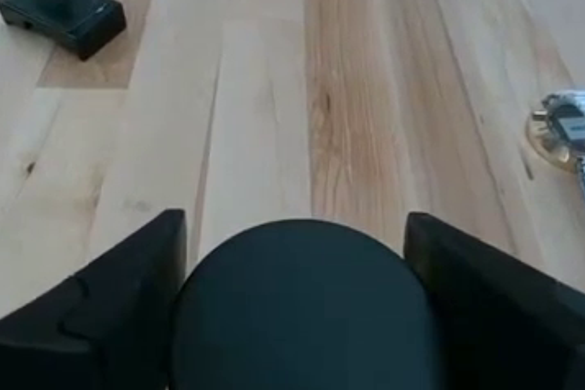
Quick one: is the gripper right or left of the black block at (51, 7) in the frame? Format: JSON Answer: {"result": "right"}
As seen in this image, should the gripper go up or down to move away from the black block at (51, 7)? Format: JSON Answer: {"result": "down"}
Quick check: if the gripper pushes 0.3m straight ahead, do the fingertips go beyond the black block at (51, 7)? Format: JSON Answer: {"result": true}
